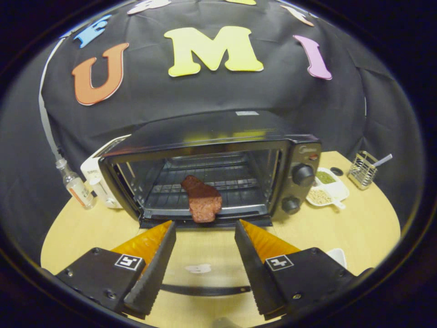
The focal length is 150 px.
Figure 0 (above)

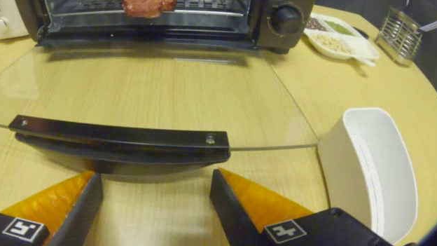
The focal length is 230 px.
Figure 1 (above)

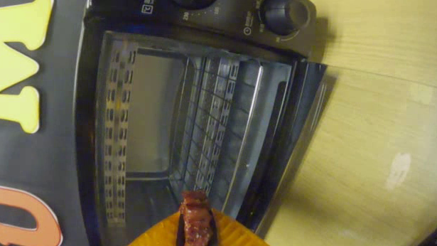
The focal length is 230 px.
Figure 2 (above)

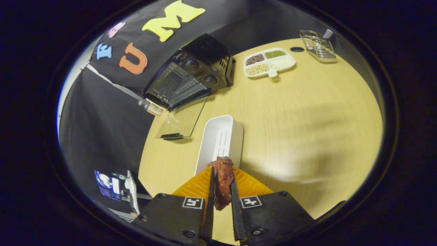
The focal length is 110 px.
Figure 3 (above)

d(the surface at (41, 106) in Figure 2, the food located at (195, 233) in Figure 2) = 21 in
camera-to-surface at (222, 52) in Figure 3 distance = 13 in
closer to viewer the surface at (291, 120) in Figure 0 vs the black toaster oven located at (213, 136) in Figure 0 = the black toaster oven located at (213, 136) in Figure 0
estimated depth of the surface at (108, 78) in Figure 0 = 14 in
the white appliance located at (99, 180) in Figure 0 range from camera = 10 in
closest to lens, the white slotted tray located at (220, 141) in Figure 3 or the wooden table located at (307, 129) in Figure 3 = the wooden table
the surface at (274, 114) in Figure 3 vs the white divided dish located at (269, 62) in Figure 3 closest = the surface at (274, 114) in Figure 3
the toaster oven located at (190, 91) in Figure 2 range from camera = 15 in
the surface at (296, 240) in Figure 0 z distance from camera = 8 in
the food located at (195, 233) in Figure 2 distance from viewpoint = 4 in
